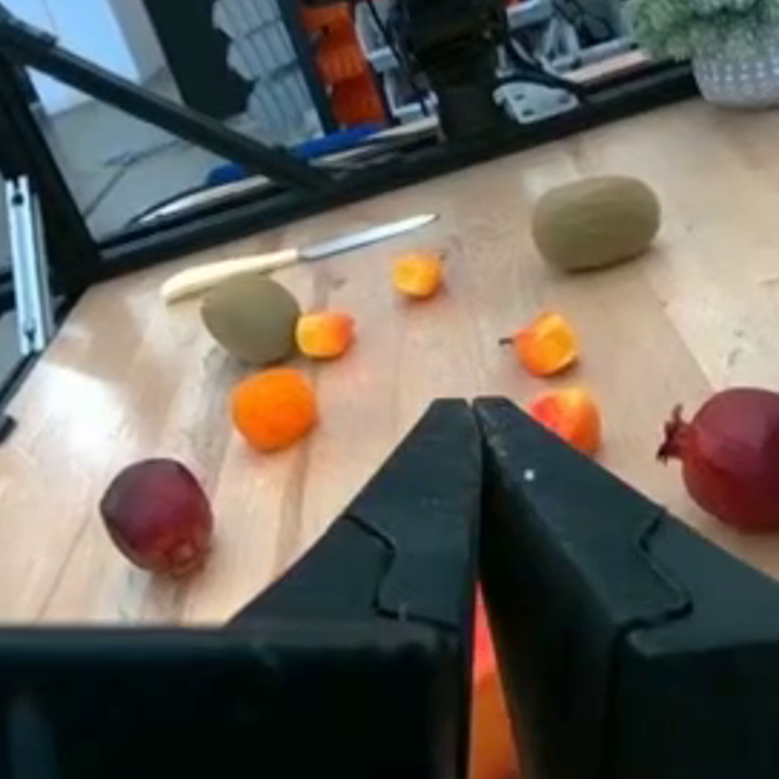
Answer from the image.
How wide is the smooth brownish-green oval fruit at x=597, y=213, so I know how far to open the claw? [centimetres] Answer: 6.8
